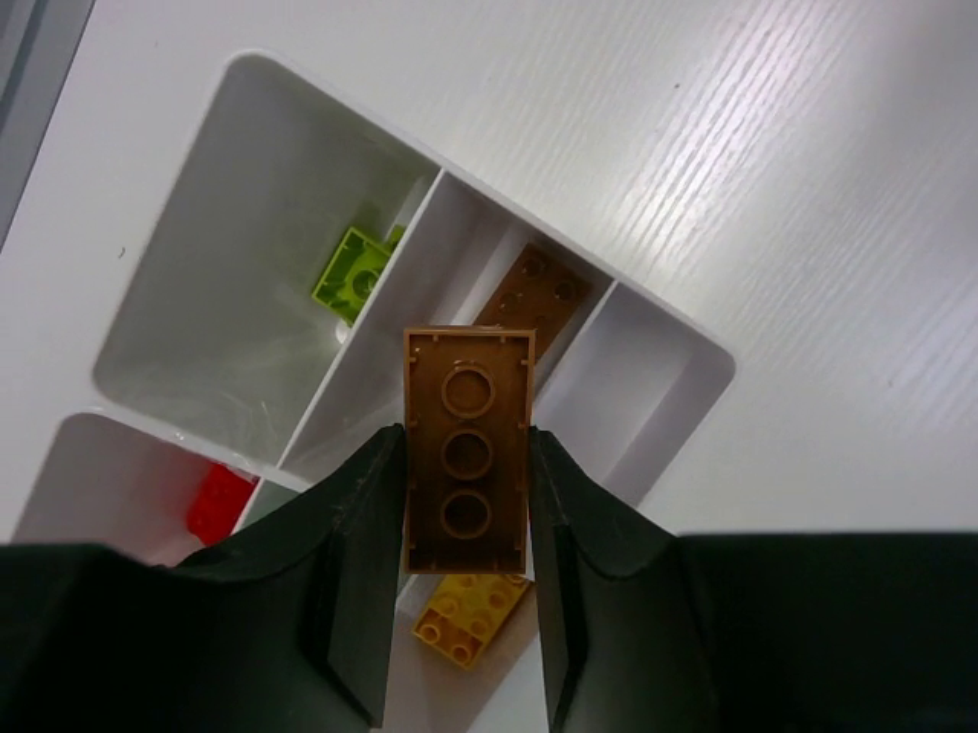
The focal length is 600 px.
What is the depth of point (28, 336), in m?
0.31
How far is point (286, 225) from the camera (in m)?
0.18
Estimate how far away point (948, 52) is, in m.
0.21
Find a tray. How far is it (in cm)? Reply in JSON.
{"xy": [214, 229], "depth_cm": 15.7}
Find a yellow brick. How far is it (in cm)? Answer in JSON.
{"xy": [466, 619], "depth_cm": 26.1}
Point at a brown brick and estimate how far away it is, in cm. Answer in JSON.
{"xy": [468, 489], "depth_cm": 14.4}
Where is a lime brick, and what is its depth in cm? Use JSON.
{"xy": [352, 278], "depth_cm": 22.7}
